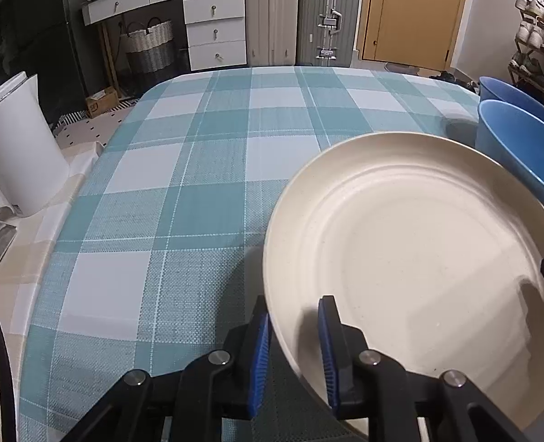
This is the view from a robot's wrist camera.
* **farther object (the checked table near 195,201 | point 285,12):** point 285,12
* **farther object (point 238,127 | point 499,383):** point 238,127
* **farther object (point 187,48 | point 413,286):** point 187,48
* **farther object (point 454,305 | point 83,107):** point 83,107
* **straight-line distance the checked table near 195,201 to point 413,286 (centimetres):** 21.0
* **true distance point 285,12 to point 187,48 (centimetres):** 76.2
